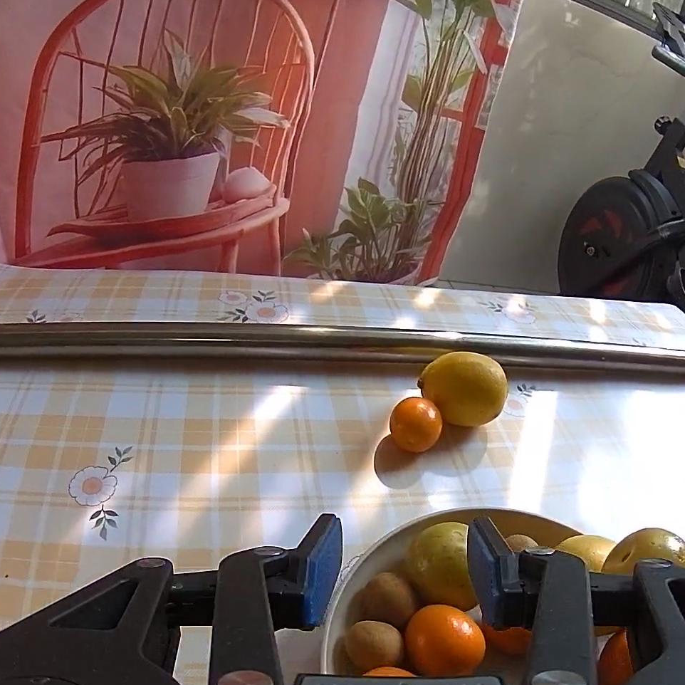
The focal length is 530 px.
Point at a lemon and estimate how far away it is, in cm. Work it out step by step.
Pixel: (465, 384)
Edges: (440, 357), (494, 418)
Size in the image = √((494 − 440)² + (418 − 357)²) = 81 px
Physical size ≈ 5.8 cm
Distance = focal length × physical size ÷ size in the image = 530 × 5.8 ÷ 81 = 38.0 cm
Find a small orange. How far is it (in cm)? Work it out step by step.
Pixel: (417, 422)
Edges: (415, 396), (415, 452)
Size in the image = 452 − 396 = 56 px
Physical size ≈ 3.7 cm
Distance = focal length × physical size ÷ size in the image = 530 × 3.7 ÷ 56 = 35.0 cm
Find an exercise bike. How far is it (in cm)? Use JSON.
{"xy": [631, 236], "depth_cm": 127.0}
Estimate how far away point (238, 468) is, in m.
0.323
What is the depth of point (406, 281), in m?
1.144
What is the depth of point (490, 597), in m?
0.105
